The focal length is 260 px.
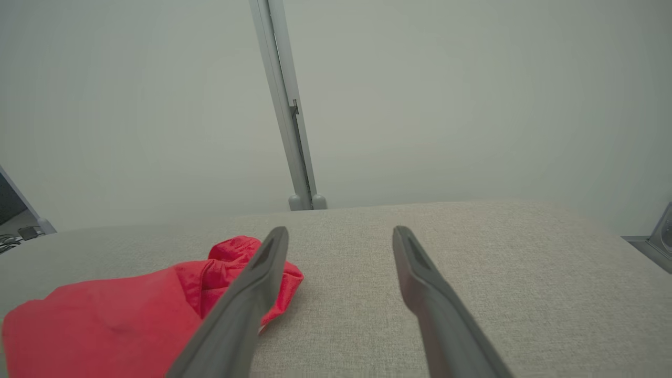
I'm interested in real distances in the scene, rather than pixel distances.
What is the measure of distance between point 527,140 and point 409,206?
1.405 ft

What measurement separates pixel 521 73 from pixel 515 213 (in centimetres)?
37.8

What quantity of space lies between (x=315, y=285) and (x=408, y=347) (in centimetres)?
11.2

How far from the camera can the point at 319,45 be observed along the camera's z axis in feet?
1.86

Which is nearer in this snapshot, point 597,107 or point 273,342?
point 273,342

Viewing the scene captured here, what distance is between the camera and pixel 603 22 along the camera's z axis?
0.48 meters

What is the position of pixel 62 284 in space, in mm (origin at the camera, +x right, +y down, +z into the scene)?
(-374, 103, 339)

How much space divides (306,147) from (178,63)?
0.36 metres

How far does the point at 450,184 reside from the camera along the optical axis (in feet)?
2.31

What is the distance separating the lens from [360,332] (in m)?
0.23

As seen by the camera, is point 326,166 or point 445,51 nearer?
point 445,51

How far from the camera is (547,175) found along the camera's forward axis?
661 mm

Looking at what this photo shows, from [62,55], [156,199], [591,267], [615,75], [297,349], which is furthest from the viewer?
[156,199]

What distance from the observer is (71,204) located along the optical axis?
87.3 centimetres

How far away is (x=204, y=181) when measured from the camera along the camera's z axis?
786mm

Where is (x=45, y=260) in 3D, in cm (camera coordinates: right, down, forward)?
(-48.1, 8.5, 40.8)

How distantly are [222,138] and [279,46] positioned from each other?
28.3 centimetres

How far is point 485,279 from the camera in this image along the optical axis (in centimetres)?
26.6

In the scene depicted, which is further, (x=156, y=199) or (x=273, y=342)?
(x=156, y=199)

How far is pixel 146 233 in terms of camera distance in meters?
0.45

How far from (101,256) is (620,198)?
1173 mm

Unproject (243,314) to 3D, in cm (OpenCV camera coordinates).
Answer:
(-2.5, 2.8, 6.9)

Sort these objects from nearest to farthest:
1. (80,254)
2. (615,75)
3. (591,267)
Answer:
(591,267) < (80,254) < (615,75)
